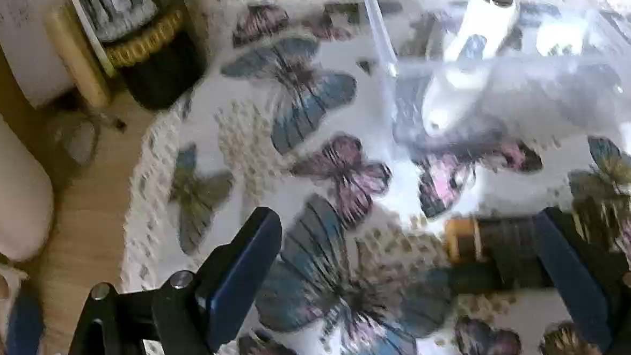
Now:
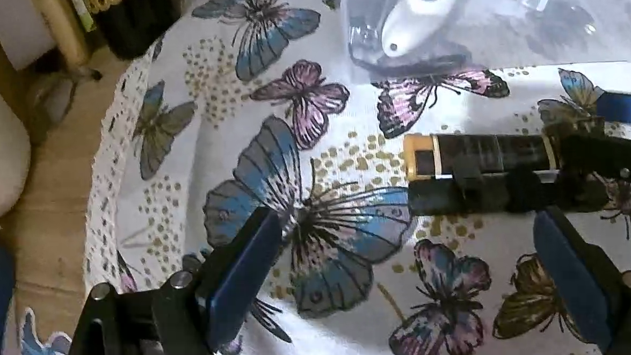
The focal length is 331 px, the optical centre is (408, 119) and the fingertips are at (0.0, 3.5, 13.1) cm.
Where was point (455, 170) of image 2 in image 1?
[493, 251]
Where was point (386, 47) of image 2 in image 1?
[427, 125]
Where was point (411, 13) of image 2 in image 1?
[451, 87]
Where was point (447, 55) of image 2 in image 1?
[484, 130]
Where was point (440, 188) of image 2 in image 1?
[479, 268]
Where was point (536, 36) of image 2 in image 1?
[566, 100]
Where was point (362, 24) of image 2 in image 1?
[403, 100]
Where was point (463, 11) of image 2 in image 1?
[497, 76]
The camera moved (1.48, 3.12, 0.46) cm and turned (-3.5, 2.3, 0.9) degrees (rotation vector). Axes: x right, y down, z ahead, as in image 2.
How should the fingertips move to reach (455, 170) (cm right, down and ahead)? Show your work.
Same point in image 1: (493, 251)
Lens distortion: too large to triangulate
Depth by eye: about 14.4 cm
Right of the camera = (x - centre x) * depth / focal length = (455 - 408) * 14.4 / 331 = 2.0 cm
Down from the camera = (y - centre y) * depth / focal length = (170 - 119) * 14.4 / 331 = 2.2 cm
Offset = (right, down, depth) - fingertips = (2.0, 2.2, 14.4) - (0.0, 3.5, 13.1) = (2.0, -1.3, 1.3) cm
Would closing now pinch that exact spot? no
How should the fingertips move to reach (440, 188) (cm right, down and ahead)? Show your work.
Same point in image 1: (479, 268)
Lens distortion: too large to triangulate
Depth by eye: about 13.8 cm
Right of the camera = (x - centre x) * depth / focal length = (440 - 408) * 13.8 / 331 = 1.3 cm
Down from the camera = (y - centre y) * depth / focal length = (188 - 119) * 13.8 / 331 = 2.9 cm
Offset = (right, down, depth) - fingertips = (1.3, 2.9, 13.8) - (0.0, 3.5, 13.1) = (1.3, -0.6, 0.7) cm
Would closing now pinch that exact spot? maybe
